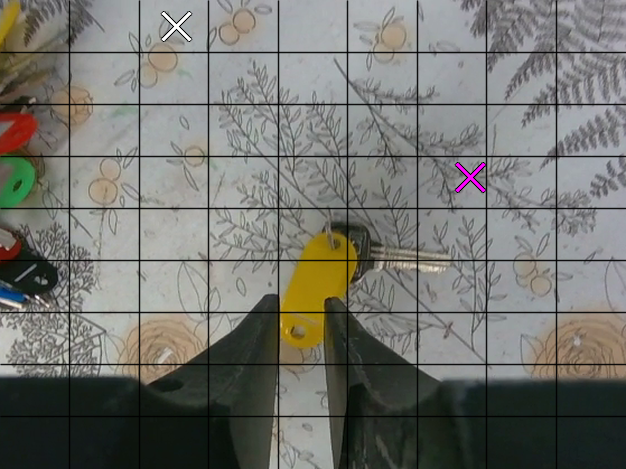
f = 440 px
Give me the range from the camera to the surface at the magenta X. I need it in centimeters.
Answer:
17.5 centimetres
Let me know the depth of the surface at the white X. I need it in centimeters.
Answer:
18.1 centimetres
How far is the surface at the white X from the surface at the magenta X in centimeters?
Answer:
13.4 centimetres
